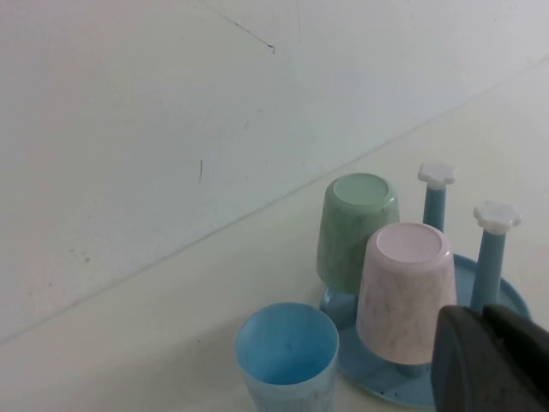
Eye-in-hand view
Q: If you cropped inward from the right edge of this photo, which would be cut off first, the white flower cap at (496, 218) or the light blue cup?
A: the white flower cap
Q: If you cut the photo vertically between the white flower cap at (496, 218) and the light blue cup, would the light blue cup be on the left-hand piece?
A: yes
